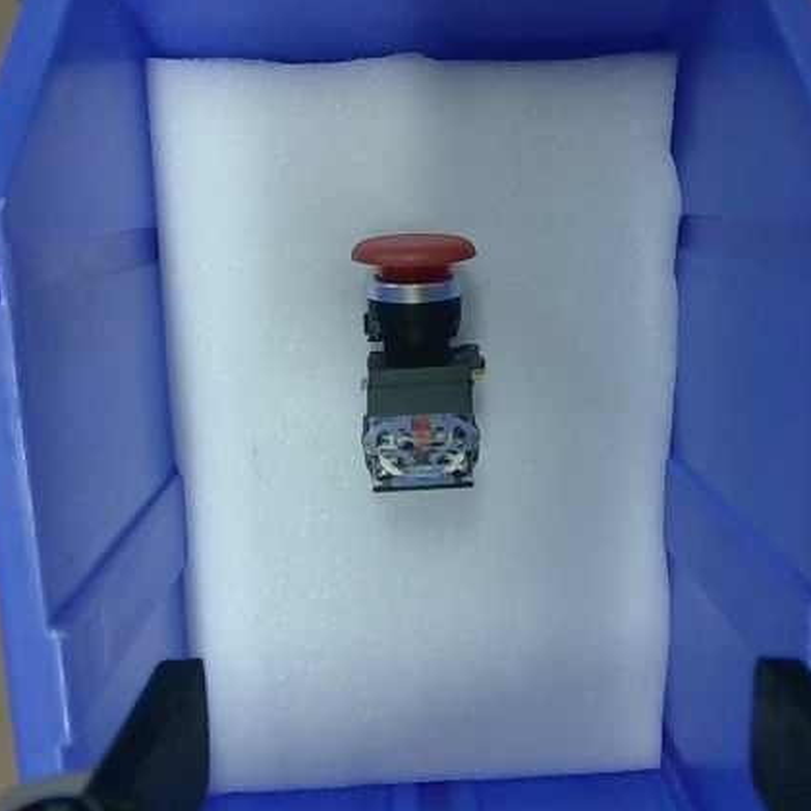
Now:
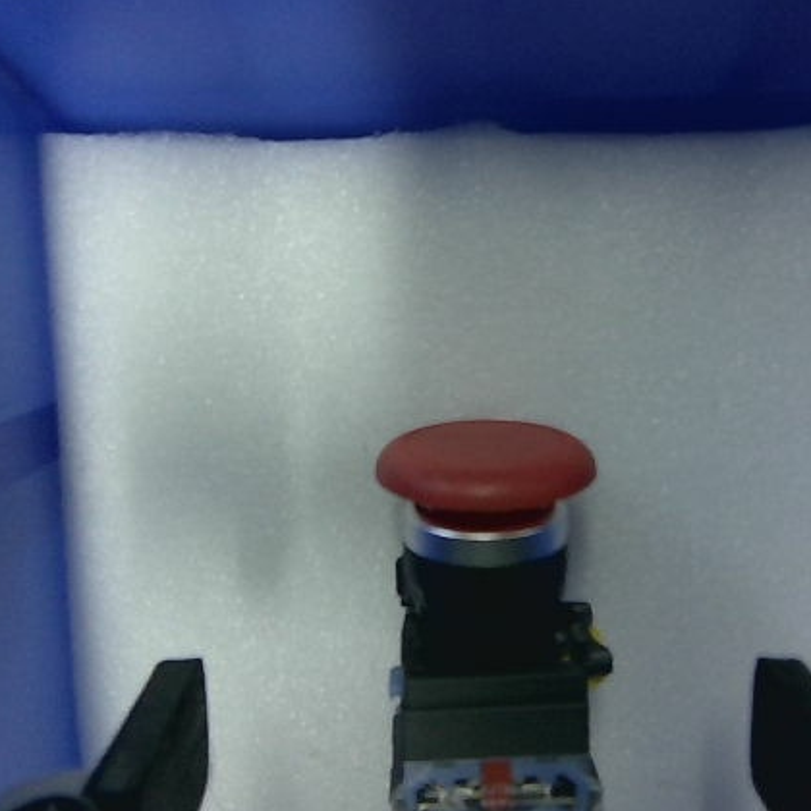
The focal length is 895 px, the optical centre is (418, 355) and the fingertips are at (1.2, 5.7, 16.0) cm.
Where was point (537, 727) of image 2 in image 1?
[443, 397]
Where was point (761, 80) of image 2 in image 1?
[573, 29]
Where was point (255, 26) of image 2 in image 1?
out of view
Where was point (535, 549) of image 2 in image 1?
[441, 295]
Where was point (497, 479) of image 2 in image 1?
[418, 252]
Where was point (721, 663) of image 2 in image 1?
[557, 385]
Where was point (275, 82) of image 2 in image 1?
[288, 29]
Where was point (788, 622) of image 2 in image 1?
[597, 359]
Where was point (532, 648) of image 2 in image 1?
[440, 353]
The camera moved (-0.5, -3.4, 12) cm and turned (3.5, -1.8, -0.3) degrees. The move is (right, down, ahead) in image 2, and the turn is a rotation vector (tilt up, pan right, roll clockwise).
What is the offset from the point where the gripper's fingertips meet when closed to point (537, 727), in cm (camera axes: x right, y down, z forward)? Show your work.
Same point in image 1: (443, 397)
Lens distortion: small
Corrected for the turn = (443, 397) rotated by (-3.5, 1.8, 0.3) degrees = (471, 452)
Shift in y = 452 - 727 = -275 px
Pixels from centre = 452 - 355 = 97 px
Depth = (focal length * move down - pixels from centre * move ahead) / shift = (895 * (-3.4) - 97 * 12) / (-275) = (-3043 - 1164) / (-275) = -4207 / (-275) = 15.3 cm
Right of the camera = (x - centre x) * depth / focal length = (537 - 418) * 15.3 / 895 = 2.0 cm
Down from the camera = (y - centre y) * depth / focal length = (727 - 355) * 15.3 / 895 = 6.4 cm
Offset = (right, down, depth) - fingertips = (2.0, 6.4, 15.3) - (1.2, 5.7, 16.0) = (0.8, 0.7, -0.7) cm
Between the fingers? yes
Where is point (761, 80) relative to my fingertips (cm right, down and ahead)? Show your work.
Same point in image 1: (573, 29)
Lens distortion: small
Corrected for the turn = (573, 29) rotated by (-3.5, 1.8, 0.3) degrees = (600, 89)
Shift in x = 600 - 761 = -161 px
Pixels from centre = 600 - 418 = 182 px
Depth = (focal length * move right - pixels from centre * move ahead) / shift = (895 * (-0.5) - 182 * 12) / (-161) = (-447.5 - 2184) / (-161) = -2631.5 / (-161) = 16.3 cm
Right of the camera = (x - centre x) * depth / focal length = (761 - 418) * 16.3 / 895 = 6.2 cm
Down from the camera = (y - centre y) * depth / focal length = (80 - 355) * 16.3 / 895 = -5.0 cm
Offset = (right, down, depth) - fingertips = (6.2, -5.0, 16.3) - (1.2, 5.7, 16.0) = (5.0, -10.7, 0.3) cm
Between the fingers? no
